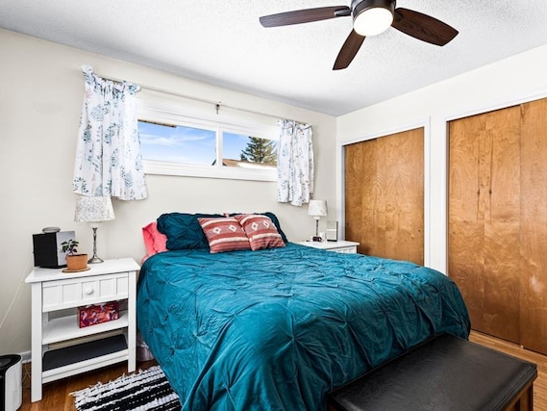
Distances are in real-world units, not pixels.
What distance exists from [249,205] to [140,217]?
1143mm

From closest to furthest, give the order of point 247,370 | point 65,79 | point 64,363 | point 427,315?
point 247,370, point 427,315, point 64,363, point 65,79

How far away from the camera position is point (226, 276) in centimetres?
172

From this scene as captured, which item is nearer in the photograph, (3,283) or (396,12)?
(396,12)

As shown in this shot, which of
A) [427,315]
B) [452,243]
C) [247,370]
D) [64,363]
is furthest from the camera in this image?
[452,243]

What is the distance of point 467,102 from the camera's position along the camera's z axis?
9.13ft

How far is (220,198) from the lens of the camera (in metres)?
3.24

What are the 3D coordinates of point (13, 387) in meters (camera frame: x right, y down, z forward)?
(-1.45, 1.02, 1.76)

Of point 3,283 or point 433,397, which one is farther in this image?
point 3,283

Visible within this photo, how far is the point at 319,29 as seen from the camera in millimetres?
2184

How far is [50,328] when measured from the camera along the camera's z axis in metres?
2.12

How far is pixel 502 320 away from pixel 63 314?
3633 millimetres

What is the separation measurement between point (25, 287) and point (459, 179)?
3823mm

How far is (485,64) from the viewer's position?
2.62 metres

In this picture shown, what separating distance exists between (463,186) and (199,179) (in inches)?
103

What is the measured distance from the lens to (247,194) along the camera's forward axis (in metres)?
3.43

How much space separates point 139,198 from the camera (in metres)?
2.71

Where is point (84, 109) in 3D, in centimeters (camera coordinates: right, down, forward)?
(-152, -77, 250)

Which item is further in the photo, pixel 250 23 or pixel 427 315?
pixel 250 23

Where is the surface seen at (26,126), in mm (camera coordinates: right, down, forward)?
(-1845, -590, 2345)

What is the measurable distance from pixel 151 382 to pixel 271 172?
237 centimetres

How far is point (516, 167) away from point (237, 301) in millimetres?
2624

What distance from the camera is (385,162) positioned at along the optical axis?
142 inches
